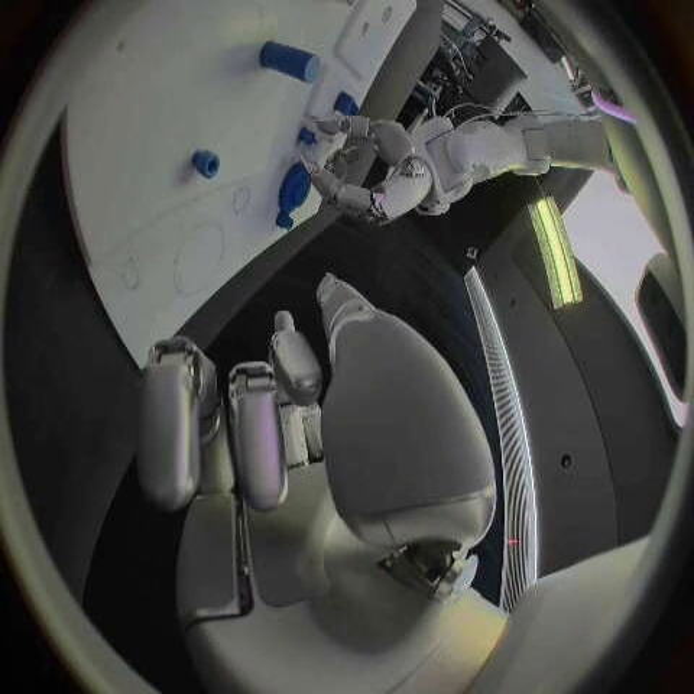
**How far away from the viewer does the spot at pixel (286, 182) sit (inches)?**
8.2 inches or so.

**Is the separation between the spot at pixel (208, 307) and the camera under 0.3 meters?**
yes

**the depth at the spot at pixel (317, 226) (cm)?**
48.6 centimeters, roughly.

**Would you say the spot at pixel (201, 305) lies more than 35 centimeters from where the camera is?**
no

